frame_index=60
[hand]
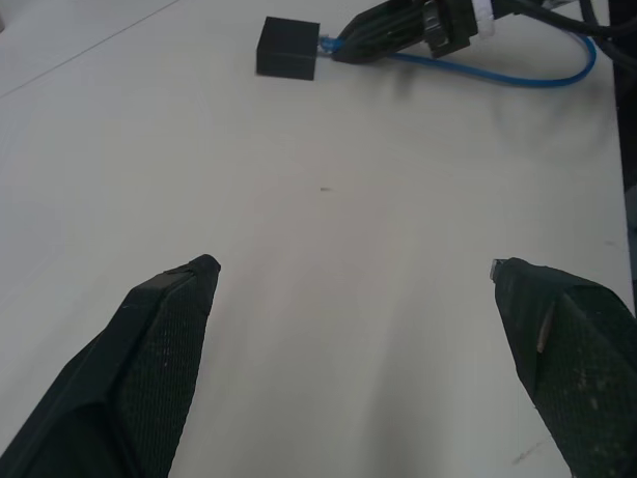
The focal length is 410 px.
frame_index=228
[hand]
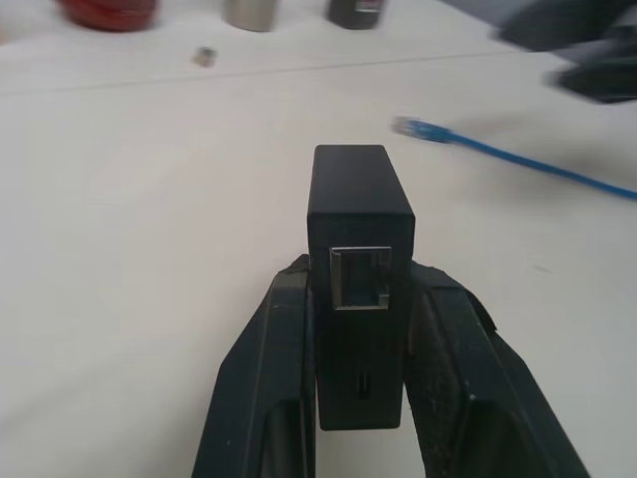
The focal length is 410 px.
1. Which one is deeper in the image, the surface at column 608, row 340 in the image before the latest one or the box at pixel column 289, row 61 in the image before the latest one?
I think the box at pixel column 289, row 61 in the image before the latest one.
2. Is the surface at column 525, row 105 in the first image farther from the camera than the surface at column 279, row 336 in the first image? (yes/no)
yes
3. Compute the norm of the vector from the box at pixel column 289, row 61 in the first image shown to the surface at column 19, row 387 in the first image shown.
0.246 m
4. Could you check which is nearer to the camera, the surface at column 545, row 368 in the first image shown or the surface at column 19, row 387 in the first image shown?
The surface at column 545, row 368 in the first image shown is nearer.
